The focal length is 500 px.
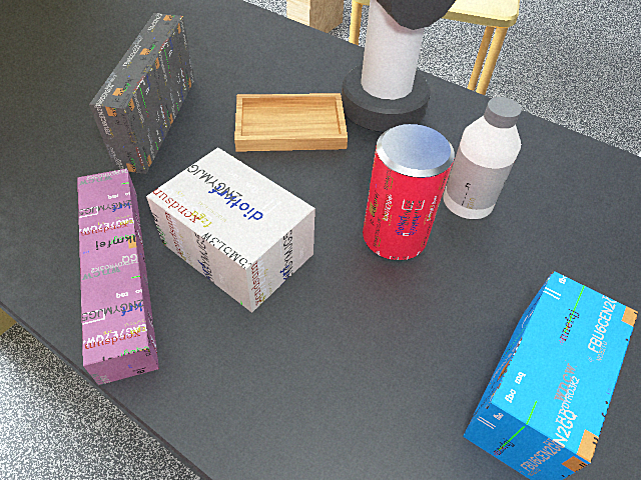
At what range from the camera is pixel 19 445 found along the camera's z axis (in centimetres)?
99.8

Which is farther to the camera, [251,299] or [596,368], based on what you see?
[251,299]

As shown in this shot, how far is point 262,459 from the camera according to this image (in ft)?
1.222

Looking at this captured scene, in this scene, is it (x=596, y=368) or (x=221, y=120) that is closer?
(x=596, y=368)

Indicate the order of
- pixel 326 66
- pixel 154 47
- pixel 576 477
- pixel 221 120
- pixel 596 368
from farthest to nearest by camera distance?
1. pixel 326 66
2. pixel 221 120
3. pixel 154 47
4. pixel 576 477
5. pixel 596 368

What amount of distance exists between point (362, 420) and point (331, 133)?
0.348m

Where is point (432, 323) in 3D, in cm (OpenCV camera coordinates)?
(10.1, 7.6, 45.0)

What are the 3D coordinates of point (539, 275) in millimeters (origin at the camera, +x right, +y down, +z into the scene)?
(215, 35, 488)

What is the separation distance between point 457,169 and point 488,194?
0.132 ft

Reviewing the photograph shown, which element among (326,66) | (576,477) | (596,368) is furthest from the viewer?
(326,66)

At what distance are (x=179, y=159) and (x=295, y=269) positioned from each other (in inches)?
8.19

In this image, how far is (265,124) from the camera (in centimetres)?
61.4

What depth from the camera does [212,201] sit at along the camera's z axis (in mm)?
440

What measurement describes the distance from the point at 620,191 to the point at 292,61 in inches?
17.87

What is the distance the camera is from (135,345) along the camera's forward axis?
15.17 inches

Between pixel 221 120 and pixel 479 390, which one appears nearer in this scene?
pixel 479 390

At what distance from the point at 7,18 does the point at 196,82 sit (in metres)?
0.345

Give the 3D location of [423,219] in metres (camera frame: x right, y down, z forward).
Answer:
(0.092, -0.018, 0.444)

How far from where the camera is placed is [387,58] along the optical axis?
56.1cm

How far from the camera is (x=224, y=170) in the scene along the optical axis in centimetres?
46.6

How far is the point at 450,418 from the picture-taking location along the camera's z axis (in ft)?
1.302

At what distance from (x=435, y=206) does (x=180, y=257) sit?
9.75 inches

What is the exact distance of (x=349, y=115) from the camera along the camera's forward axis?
0.623 meters
